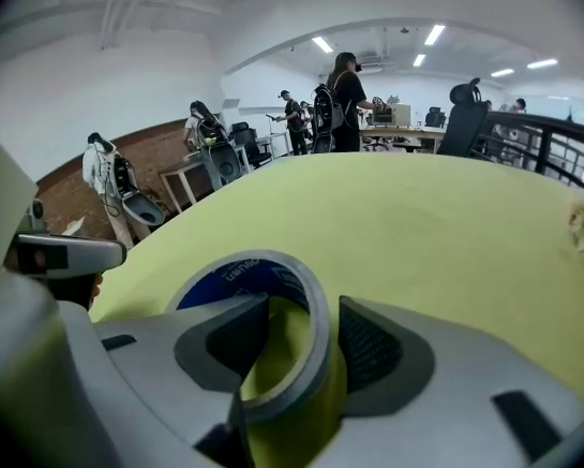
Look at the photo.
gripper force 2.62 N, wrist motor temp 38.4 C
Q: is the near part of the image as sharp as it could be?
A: No, the gripper parts closest to the camera look a bit soft and blurry.
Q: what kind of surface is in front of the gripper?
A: a plain yellow-green tabletop
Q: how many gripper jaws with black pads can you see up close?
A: There are two.
Q: Give the depth of the tape located at [319, 306] relative to the camera. I need it in m.
A: 0.07 m
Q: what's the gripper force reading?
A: 2.62 N
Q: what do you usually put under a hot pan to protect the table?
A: a trivet
